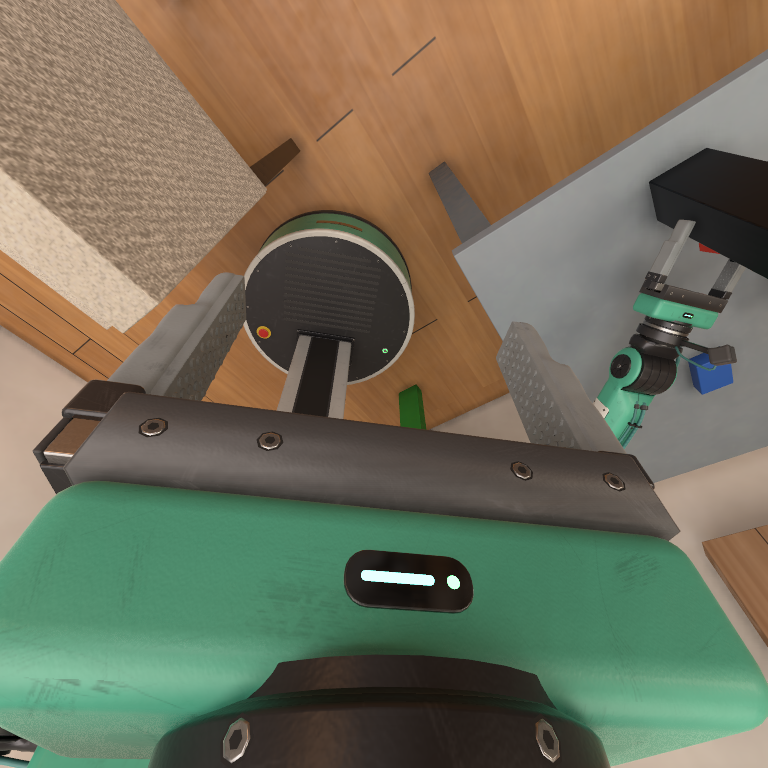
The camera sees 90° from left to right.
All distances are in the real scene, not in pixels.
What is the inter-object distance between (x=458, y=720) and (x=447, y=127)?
4.569ft

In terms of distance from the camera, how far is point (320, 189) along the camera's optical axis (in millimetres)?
1261

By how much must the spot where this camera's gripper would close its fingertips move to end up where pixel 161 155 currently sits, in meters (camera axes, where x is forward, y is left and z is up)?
(0.321, 0.281, 0.262)

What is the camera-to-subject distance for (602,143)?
3.883 ft

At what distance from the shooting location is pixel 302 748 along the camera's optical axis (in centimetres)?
3.6

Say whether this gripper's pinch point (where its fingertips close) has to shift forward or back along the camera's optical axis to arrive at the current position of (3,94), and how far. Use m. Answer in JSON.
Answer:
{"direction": "forward", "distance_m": 0.165}

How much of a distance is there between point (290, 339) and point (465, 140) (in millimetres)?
840

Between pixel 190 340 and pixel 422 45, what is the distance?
1.31 meters

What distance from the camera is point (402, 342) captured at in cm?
132.2

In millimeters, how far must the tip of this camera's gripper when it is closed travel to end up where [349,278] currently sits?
1057

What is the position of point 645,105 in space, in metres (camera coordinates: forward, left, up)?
(1.124, -0.771, 0.822)

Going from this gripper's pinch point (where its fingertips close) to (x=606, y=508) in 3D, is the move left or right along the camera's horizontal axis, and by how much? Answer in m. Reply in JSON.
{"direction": "right", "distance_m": 0.045}

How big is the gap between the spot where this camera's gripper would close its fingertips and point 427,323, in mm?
1450

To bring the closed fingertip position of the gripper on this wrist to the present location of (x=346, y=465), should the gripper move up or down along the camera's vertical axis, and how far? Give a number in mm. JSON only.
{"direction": "down", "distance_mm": 43}

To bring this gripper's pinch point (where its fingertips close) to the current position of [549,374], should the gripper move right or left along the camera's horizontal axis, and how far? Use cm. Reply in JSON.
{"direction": "right", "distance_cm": 6.0}

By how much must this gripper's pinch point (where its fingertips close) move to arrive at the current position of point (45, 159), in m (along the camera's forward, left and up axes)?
(0.171, 0.295, 0.169)

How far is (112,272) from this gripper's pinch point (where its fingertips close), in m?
0.32

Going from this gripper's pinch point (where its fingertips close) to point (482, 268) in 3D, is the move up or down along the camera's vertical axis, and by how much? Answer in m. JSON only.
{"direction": "up", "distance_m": 0.175}

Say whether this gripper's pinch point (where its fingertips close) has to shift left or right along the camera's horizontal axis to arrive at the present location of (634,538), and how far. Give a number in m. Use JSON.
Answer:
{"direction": "right", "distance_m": 0.048}

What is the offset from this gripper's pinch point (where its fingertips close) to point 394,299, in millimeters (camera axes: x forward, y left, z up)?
(1056, -35, 243)
